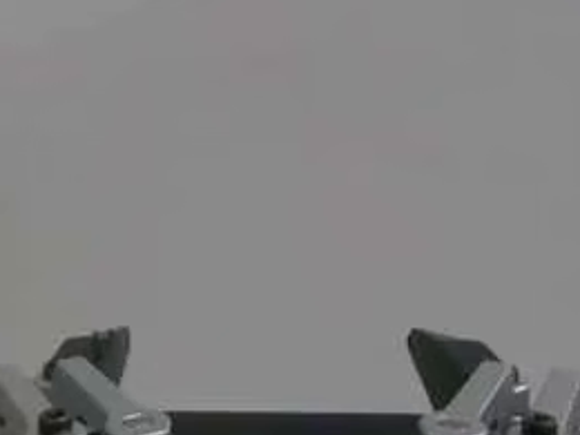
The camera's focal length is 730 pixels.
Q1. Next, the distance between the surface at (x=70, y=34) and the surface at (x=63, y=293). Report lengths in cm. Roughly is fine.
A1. 21 cm.

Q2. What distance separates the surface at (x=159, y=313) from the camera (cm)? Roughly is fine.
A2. 56 cm.

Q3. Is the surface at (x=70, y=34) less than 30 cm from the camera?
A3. No.

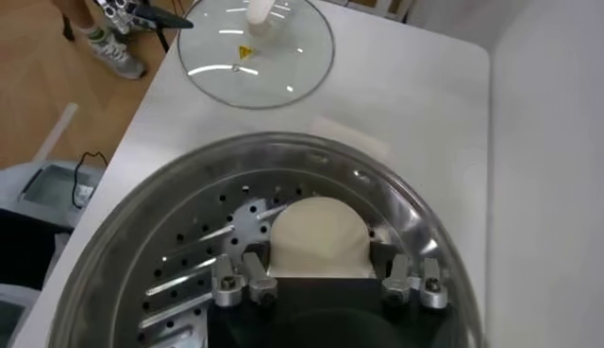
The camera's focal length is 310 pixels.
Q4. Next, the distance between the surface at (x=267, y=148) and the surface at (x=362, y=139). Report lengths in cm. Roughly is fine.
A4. 27 cm.

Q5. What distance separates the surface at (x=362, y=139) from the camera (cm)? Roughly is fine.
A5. 52 cm.

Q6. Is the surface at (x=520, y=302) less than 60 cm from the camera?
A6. Yes.

